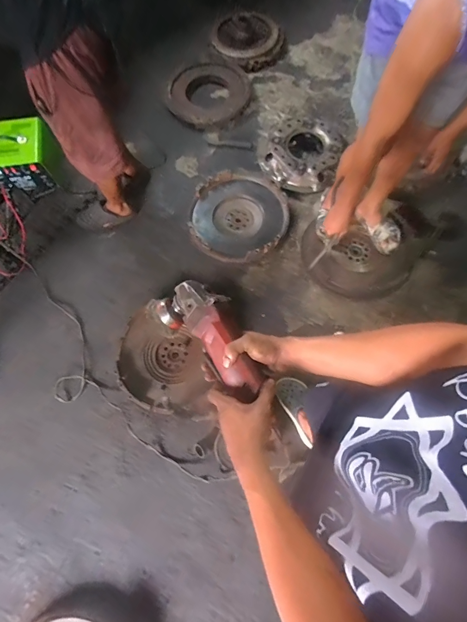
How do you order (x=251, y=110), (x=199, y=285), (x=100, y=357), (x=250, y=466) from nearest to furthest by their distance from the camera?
(x=250, y=466) → (x=199, y=285) → (x=100, y=357) → (x=251, y=110)

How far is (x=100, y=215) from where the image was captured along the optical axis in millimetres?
1753

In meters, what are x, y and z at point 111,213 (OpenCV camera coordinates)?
(-0.611, -0.490, 1.746)

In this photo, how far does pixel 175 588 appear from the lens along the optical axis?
4.182ft

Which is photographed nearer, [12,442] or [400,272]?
[12,442]

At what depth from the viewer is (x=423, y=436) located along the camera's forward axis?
32.5cm

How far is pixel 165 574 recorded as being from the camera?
1290 millimetres

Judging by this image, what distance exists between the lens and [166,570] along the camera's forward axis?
1.29m

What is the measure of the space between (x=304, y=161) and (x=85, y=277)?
4.053 ft

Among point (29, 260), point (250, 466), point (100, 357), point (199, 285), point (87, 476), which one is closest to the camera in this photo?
point (250, 466)

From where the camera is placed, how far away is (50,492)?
1.37 m

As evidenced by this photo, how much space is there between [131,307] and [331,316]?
910mm

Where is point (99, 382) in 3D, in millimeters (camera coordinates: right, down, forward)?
(-580, 310, 1509)

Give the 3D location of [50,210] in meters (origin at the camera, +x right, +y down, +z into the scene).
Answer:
(-0.926, -0.506, 1.758)

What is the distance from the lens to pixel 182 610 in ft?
4.10

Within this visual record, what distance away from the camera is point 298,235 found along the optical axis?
6.072ft

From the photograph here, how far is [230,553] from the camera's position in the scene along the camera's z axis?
1308 millimetres

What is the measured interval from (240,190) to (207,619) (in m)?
1.82

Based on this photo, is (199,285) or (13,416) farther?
(13,416)

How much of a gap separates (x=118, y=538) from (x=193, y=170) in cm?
175.3

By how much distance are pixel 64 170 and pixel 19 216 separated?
0.32 m

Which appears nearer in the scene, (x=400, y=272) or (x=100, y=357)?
(x=100, y=357)

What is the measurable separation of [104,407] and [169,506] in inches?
18.62
